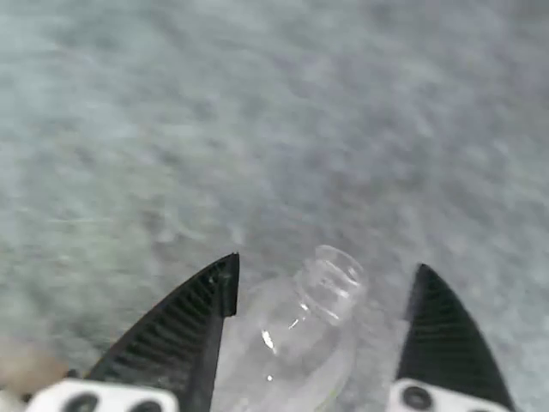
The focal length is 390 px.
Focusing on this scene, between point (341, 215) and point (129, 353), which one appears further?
point (341, 215)

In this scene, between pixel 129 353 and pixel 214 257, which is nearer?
pixel 129 353

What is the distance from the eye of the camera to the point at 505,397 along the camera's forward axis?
0.250 ft

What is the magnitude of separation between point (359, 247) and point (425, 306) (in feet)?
0.119

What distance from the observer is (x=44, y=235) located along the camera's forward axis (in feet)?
0.425

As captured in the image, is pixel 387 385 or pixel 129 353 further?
pixel 387 385

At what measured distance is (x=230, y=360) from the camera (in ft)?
0.484

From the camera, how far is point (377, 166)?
12.7 cm

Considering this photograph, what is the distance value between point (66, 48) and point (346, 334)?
0.134 meters

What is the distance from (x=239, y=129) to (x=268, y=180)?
0.062 feet

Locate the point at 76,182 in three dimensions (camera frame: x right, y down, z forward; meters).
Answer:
(-0.062, -0.007, 0.124)

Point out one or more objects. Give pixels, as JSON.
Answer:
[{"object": "open-necked clear bottle", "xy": [317, 318]}]

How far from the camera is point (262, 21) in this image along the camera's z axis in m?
0.109

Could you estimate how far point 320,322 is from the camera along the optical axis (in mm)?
147

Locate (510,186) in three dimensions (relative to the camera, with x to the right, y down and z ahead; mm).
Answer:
(81, -6, 133)

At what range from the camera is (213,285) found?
115 millimetres

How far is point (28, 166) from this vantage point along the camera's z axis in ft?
0.395

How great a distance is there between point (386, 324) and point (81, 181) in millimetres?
121
